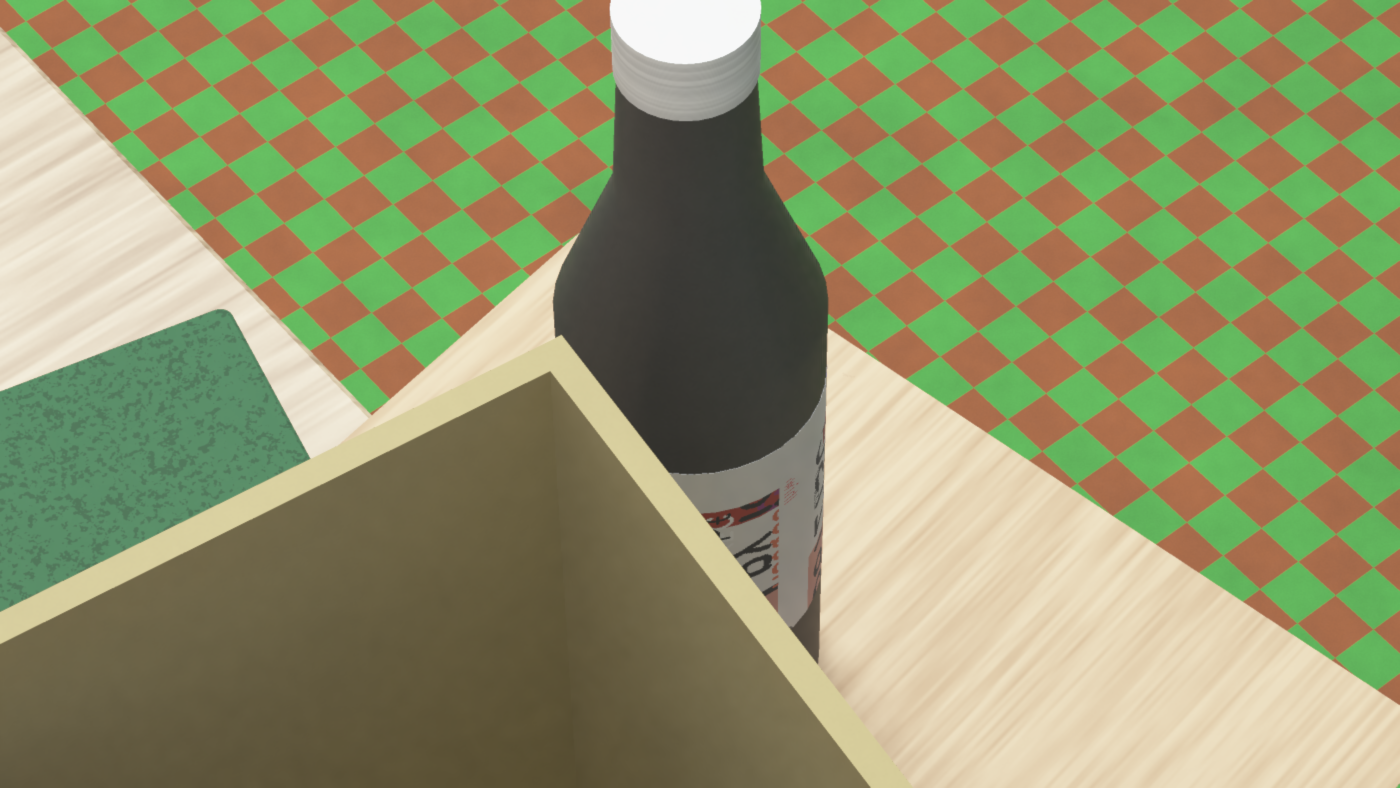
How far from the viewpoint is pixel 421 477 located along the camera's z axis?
0.81 m

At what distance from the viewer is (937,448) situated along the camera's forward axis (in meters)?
1.01

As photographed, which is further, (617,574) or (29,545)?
(29,545)

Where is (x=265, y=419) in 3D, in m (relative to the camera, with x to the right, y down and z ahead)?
(-0.106, 0.006, 0.966)

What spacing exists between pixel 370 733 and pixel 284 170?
46.05 inches

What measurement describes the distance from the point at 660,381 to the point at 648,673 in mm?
62

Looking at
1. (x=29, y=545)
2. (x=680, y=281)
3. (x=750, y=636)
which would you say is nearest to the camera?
(x=750, y=636)

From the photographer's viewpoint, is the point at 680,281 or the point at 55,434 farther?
the point at 55,434

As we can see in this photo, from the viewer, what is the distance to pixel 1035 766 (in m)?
0.95

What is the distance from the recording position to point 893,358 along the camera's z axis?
1937mm

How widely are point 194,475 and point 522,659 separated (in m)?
0.12

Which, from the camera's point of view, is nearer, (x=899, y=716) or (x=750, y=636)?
(x=750, y=636)

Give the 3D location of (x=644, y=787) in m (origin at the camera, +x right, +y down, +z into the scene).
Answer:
(-0.012, 0.088, 0.885)

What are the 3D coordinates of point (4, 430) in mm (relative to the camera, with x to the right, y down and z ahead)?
(-169, 9, 964)

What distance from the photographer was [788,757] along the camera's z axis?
784 mm

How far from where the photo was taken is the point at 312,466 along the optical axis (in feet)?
2.61

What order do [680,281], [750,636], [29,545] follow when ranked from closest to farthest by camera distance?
[750,636], [680,281], [29,545]

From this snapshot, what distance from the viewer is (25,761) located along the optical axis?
80.2 cm

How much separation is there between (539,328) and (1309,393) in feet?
3.12

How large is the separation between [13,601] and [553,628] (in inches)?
5.51

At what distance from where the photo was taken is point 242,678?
82.5 cm

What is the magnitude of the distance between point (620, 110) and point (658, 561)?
92 millimetres

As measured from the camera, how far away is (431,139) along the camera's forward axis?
2.03 m
